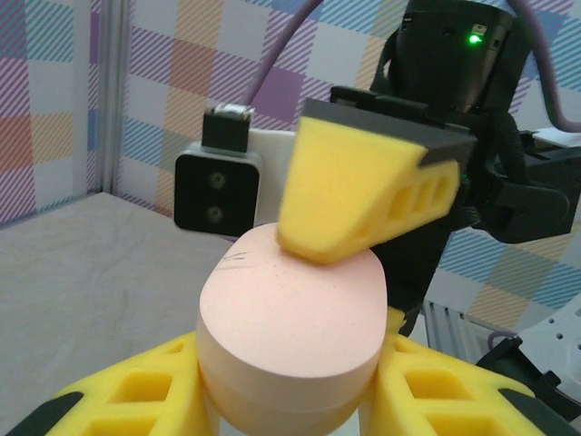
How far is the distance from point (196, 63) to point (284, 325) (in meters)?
0.715

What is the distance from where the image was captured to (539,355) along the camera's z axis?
34.8 centimetres

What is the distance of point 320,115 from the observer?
94mm

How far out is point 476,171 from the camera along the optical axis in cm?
20.2

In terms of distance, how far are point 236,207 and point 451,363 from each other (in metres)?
0.118

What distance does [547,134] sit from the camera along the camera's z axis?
9.77 inches

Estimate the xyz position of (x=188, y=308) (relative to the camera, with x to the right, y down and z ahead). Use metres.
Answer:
(-0.142, 0.130, 0.521)

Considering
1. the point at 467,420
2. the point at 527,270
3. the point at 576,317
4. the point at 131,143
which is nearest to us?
the point at 467,420

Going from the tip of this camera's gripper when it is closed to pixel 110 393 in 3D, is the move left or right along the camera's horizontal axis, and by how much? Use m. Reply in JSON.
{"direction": "left", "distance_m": 0.034}

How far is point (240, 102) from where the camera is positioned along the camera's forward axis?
68.5 cm

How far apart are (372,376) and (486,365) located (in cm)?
38.8

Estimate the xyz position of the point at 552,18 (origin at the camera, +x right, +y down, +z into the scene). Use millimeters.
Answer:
(391, -294, 518)

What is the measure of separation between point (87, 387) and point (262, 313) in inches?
1.49

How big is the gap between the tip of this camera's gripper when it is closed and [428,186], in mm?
58

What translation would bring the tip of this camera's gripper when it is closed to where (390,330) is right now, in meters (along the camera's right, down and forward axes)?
(0.037, 0.005, 0.036)

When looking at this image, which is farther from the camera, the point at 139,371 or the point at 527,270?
the point at 527,270

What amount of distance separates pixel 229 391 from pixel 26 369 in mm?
427

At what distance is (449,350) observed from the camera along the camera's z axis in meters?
0.589

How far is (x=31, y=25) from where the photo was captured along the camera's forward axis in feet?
1.802

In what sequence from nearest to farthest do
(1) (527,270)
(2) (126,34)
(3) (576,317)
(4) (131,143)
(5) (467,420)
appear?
(5) (467,420) → (3) (576,317) → (1) (527,270) → (2) (126,34) → (4) (131,143)

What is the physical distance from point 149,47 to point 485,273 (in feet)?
2.563

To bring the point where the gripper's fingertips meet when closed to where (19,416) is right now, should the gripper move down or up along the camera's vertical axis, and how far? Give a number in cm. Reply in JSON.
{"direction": "down", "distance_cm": 15.0}

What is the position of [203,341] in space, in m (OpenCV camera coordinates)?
(-0.015, 0.023, 0.067)

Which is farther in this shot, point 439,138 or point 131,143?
point 131,143

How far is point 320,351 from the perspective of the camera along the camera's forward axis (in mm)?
62

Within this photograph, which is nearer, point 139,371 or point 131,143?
point 139,371

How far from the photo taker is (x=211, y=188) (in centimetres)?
16.8
